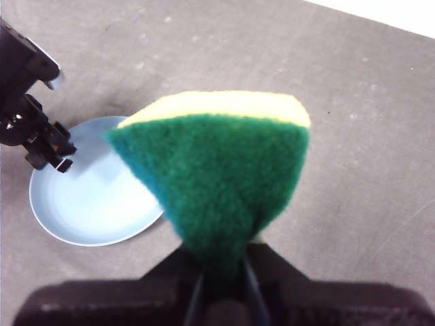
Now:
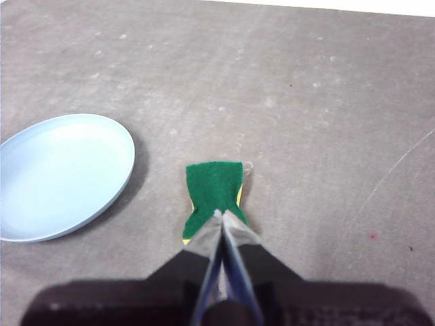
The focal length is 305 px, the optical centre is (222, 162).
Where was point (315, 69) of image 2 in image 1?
[355, 97]
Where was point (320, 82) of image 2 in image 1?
[357, 114]
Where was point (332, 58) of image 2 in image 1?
[373, 87]
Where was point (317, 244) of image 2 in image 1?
hidden
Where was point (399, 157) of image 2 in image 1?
[415, 211]
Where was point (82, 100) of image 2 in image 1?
[127, 94]
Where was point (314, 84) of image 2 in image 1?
[351, 115]
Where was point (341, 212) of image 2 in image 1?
[354, 257]
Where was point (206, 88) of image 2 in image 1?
hidden
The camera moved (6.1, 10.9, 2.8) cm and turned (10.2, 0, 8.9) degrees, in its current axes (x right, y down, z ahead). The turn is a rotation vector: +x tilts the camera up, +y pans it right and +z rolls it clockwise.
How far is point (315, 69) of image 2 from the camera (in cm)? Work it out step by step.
In image 1: (355, 97)
Lens distortion: small
Corrected for the turn = (355, 97) rotated by (-10.2, 0, -8.9) degrees = (344, 133)
Parallax in y = 133 − 69 = 64 px
Pixels from centre = 133 − 162 = -29 px
Depth = (focal length × move down − pixels from centre × move ahead) / parallax = (305 × 10.9 − (-29) × 2.8) / 64 = (3324.5 − (-81.2)) / 64 = 3405.7 / 64 = 53.2 cm
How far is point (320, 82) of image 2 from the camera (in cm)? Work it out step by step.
In image 1: (357, 114)
Lens distortion: small
Corrected for the turn = (357, 114) rotated by (-10.2, 0, -8.9) degrees = (350, 149)
Parallax in y = 149 − 82 = 67 px
Pixels from centre = 149 − 162 = -13 px
Depth = (focal length × move down − pixels from centre × move ahead) / parallax = (305 × 10.9 − (-13) × 2.8) / 67 = (3324.5 − (-36.4)) / 67 = 3360.9 / 67 = 50.2 cm
